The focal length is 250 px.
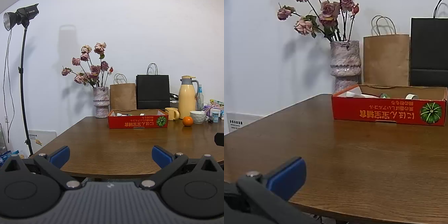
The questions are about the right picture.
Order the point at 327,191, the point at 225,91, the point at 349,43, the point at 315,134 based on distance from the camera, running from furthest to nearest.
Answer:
the point at 225,91 > the point at 349,43 > the point at 315,134 > the point at 327,191

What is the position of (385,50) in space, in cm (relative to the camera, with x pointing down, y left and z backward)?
(-25.5, -20.2, -98.0)

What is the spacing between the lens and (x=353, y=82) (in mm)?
1048

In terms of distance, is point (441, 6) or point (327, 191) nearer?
point (327, 191)

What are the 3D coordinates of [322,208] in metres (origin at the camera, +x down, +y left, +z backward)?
(0.135, 0.023, -0.327)

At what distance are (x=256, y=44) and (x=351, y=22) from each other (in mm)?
628

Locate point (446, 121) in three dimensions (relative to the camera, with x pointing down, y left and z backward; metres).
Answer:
(0.030, -0.308, -0.644)

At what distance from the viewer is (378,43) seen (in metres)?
1.000

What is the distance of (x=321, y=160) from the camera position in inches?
19.02

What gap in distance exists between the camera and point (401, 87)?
86.3cm

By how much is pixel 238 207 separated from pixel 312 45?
116.6 centimetres

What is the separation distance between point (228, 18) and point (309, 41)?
2.184ft

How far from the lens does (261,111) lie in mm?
1439

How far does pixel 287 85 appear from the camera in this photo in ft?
4.295

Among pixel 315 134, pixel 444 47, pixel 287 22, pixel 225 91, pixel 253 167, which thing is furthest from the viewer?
pixel 225 91

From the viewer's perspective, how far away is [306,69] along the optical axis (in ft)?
4.066

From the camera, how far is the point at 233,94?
1513 mm

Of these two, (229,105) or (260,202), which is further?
(229,105)

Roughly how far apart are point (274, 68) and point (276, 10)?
318mm

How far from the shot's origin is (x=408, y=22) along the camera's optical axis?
3.175ft

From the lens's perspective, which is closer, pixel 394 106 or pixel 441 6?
pixel 394 106

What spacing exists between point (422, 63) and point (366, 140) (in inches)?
19.03

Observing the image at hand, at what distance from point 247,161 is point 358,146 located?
24.6 cm
